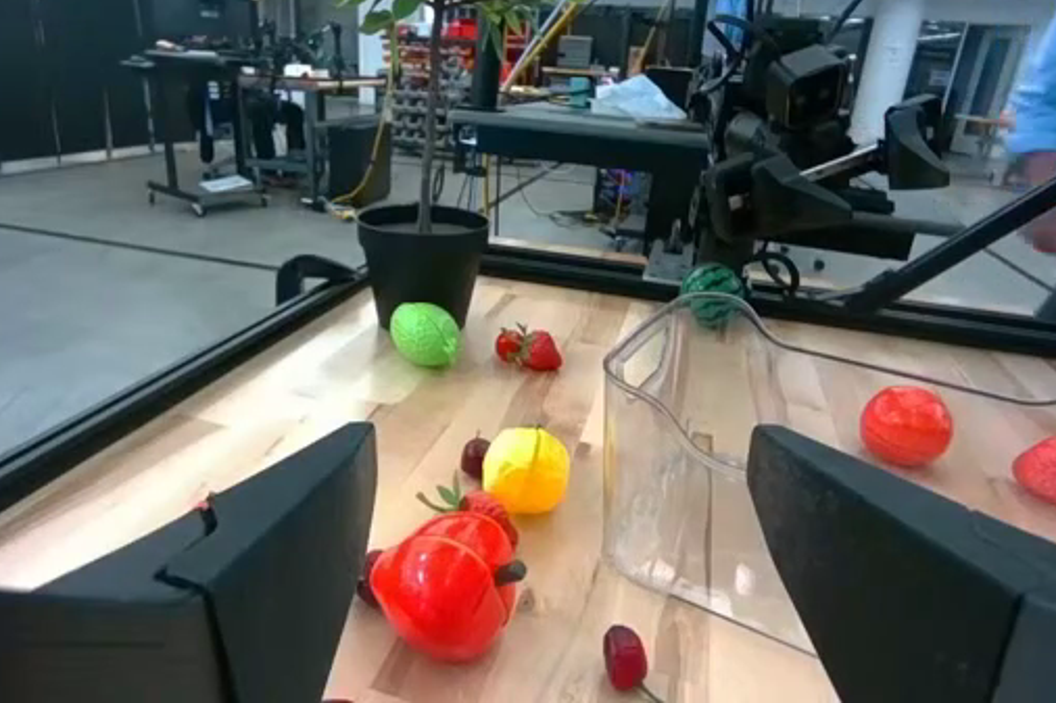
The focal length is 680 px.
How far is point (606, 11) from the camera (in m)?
3.926
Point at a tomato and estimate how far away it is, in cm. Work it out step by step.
Location: (904, 418)
Edges: (906, 386), (906, 466)
Apparent span = 466 - 386 = 80 px
Real span ≈ 5.5 cm
Distance = focal length · real span / apparent span = 680 · 5.5 / 80 = 46.8 cm
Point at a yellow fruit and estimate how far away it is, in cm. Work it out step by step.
Location: (529, 455)
Edges: (483, 470), (568, 470)
Apparent span = 568 - 483 = 85 px
Real span ≈ 4.8 cm
Distance = focal length · real span / apparent span = 680 · 4.8 / 85 = 38.4 cm
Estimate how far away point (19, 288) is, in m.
2.745
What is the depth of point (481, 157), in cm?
120.0
